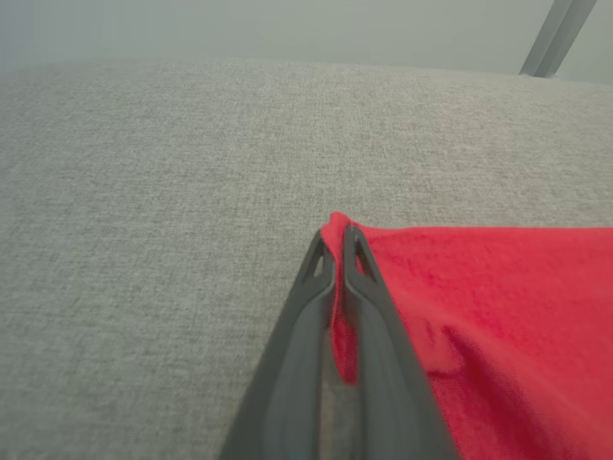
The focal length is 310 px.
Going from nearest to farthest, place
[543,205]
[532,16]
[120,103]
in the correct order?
[543,205], [120,103], [532,16]

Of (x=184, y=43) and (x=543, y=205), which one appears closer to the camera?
(x=543, y=205)

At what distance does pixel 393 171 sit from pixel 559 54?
1.867 feet

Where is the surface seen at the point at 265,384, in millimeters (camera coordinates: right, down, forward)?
(-8, 28, 59)

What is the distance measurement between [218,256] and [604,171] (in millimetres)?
188

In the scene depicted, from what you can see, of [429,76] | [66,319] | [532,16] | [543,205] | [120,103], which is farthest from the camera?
[532,16]

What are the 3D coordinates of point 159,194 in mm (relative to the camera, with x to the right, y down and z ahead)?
(-62, -15, 136)

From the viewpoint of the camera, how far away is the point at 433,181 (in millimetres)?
137

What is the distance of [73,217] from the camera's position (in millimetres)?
130

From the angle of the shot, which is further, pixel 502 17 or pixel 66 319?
pixel 502 17

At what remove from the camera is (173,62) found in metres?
0.225

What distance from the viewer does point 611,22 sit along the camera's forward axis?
42.3 cm

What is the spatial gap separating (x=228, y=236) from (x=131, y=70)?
0.176 meters

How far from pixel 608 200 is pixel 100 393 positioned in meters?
0.208

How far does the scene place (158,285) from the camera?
10.9 centimetres

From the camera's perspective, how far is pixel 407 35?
18.27 inches

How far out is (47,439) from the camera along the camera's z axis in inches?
3.28

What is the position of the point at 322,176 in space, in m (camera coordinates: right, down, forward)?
(0.008, -0.025, 0.141)

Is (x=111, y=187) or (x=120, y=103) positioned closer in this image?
(x=111, y=187)

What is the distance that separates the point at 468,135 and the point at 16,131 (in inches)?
9.79

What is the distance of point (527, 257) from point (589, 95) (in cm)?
18.9

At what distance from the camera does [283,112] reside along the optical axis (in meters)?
0.176

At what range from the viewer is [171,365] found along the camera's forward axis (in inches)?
3.68
